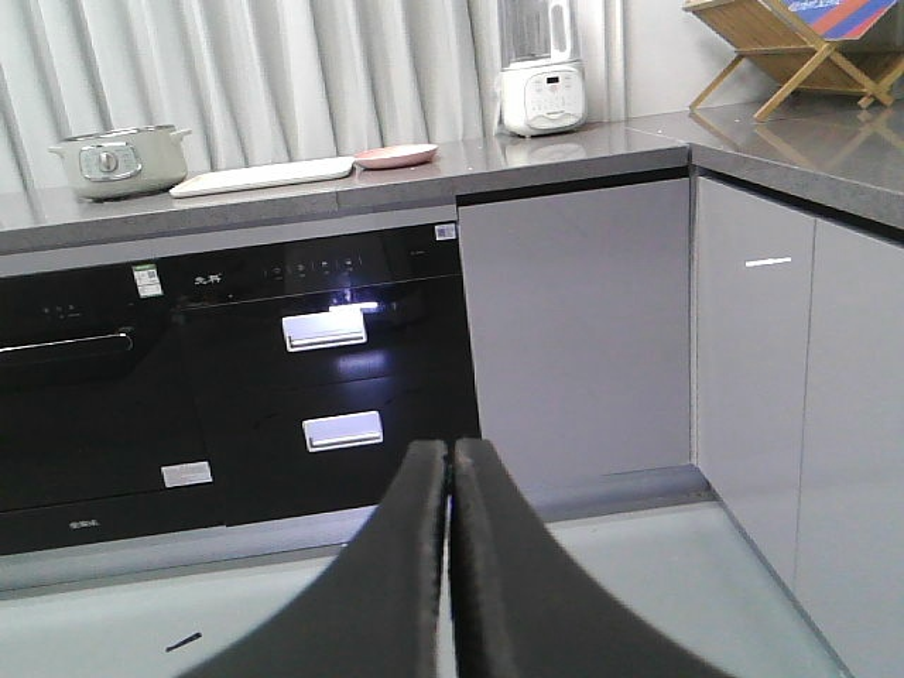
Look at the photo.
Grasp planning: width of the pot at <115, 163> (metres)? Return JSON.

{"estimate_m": 0.13}

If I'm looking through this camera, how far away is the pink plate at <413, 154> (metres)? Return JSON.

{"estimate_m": 1.50}

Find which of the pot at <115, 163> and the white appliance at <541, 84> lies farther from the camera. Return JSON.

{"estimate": "white appliance"}

